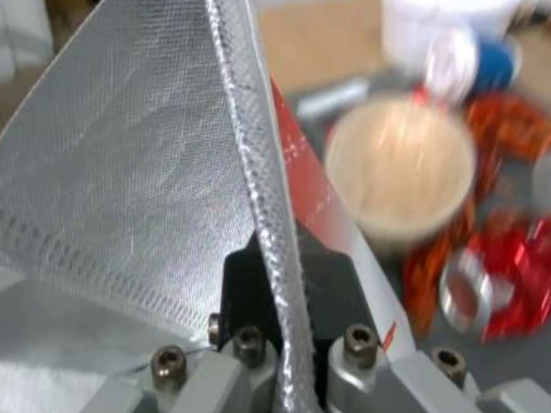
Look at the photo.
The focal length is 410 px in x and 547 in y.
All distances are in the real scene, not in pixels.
The estimated distance from pixel (454, 41) to pixel (460, 23) is 4.1 cm.
Looking at pixel (538, 228) and pixel (335, 48), the camera sits closer to pixel (538, 228).
The photo places pixel (442, 169) at a depth of 46.3 cm.
Along the camera's viewing axis, pixel (460, 23) is 62.2 cm out.
The camera sees pixel (288, 41) at a depth of 82.7 cm.
The distance from the camera to pixel (454, 41) is 59.8 cm.
